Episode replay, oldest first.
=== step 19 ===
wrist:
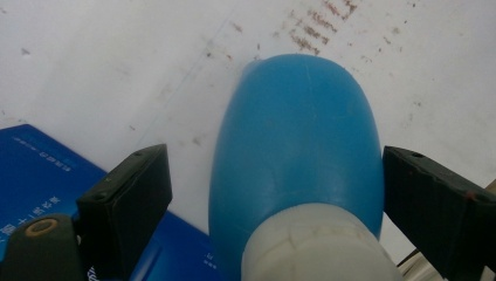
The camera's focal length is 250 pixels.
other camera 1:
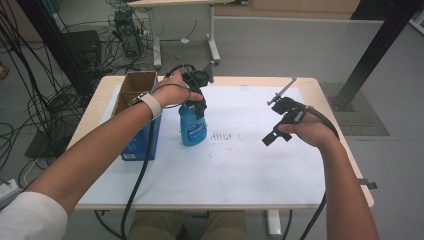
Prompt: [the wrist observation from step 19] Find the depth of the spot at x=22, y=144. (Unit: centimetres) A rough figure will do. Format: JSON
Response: {"result_cm": 21}

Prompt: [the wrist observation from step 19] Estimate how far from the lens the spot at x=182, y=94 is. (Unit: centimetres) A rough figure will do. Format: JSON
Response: {"result_cm": 23}

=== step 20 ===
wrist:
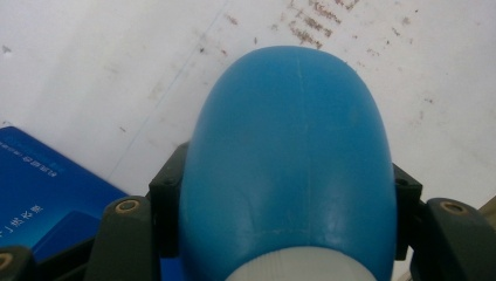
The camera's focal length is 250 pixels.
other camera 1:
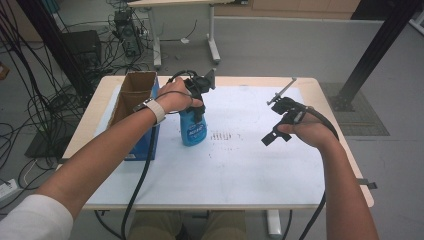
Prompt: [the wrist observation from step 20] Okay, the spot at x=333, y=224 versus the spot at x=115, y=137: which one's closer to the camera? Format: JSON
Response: {"result": "spot at x=333, y=224"}

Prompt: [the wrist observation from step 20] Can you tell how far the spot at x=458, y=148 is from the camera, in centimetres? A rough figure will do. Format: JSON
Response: {"result_cm": 23}

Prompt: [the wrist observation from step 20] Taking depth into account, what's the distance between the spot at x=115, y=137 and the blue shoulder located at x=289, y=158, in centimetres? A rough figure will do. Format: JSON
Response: {"result_cm": 20}

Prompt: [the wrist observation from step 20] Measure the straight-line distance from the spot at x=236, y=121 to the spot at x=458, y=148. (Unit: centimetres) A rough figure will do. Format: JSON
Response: {"result_cm": 25}

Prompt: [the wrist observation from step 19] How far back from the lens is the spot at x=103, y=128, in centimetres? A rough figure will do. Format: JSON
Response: {"result_cm": 23}

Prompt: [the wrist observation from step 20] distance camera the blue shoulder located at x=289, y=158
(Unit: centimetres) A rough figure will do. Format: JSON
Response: {"result_cm": 7}

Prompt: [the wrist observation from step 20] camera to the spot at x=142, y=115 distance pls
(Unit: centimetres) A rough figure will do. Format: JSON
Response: {"result_cm": 22}

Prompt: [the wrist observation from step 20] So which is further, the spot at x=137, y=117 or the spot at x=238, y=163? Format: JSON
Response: {"result": "spot at x=137, y=117"}

